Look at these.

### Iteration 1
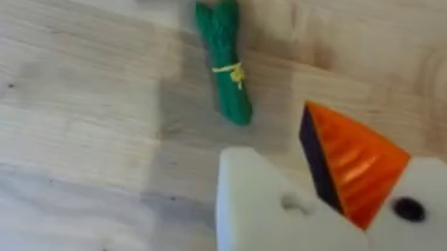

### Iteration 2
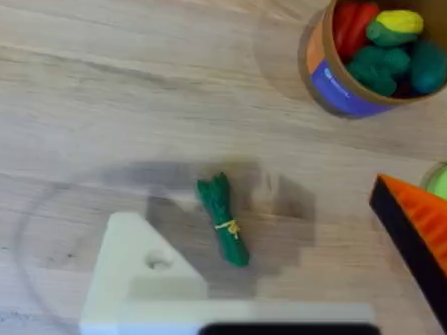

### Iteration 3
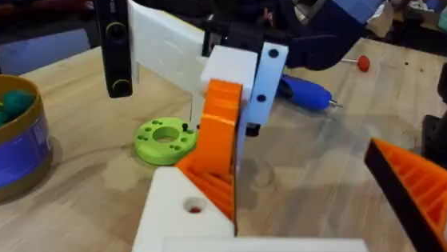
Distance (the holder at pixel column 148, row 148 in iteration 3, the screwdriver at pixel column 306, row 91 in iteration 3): 28.9cm
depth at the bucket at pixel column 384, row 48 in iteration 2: 36.4cm
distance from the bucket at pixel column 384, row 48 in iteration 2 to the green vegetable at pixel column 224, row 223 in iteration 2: 23.5cm
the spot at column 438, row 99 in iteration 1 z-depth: 39.4cm
